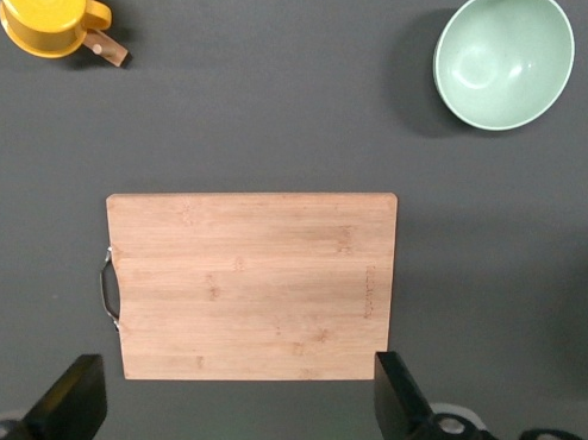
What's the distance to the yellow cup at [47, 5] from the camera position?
14.6 in.

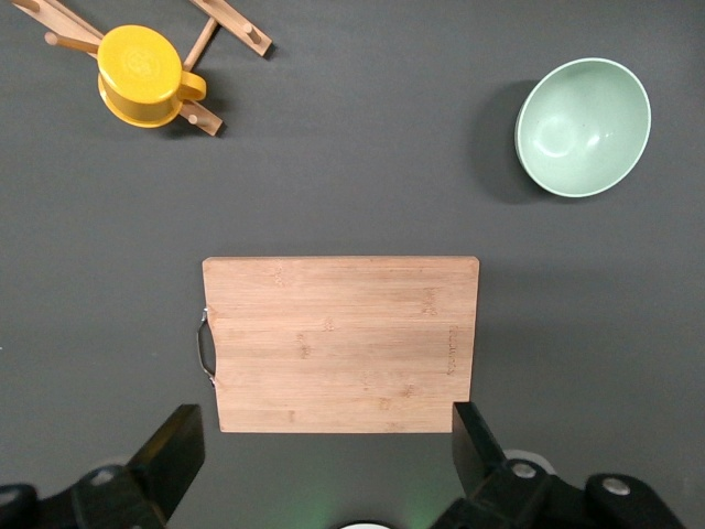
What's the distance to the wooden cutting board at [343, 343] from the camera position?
21.1 in.

